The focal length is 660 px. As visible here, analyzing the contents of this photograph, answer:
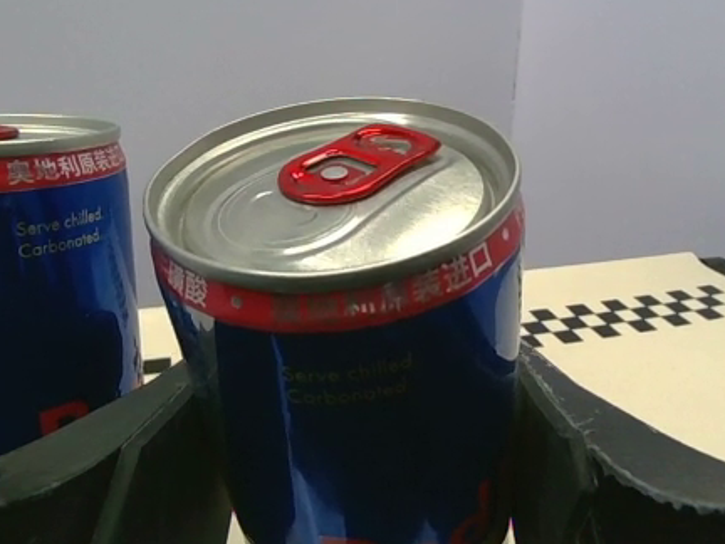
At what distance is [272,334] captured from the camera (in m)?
0.084

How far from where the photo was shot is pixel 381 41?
57.3cm

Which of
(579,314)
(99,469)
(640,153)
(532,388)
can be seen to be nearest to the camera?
(99,469)

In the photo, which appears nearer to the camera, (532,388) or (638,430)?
(638,430)

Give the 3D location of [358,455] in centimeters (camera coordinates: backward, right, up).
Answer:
(-9.4, 0.0, -2.6)

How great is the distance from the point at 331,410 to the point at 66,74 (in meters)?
0.486

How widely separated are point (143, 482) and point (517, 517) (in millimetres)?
68

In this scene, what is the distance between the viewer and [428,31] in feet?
1.927

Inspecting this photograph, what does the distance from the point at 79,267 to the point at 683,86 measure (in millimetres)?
517

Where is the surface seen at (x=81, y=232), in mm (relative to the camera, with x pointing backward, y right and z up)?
(-118, -49, 7)

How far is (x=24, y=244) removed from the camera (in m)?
0.111

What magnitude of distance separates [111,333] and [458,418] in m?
0.071

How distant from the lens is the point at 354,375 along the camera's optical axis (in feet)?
0.284

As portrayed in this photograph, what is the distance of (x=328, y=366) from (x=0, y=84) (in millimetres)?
492

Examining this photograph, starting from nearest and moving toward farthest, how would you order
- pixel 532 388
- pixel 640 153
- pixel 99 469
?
pixel 99 469, pixel 532 388, pixel 640 153

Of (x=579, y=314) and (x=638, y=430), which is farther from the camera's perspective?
(x=579, y=314)

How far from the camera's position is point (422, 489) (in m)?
0.099

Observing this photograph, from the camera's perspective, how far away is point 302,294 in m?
0.081

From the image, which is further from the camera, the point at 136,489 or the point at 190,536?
the point at 190,536

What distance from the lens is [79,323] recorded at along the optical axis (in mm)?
121

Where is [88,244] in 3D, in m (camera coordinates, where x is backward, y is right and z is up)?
(-0.120, -0.049, 0.005)

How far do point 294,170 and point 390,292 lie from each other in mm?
34

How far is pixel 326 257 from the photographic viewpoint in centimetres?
8.7
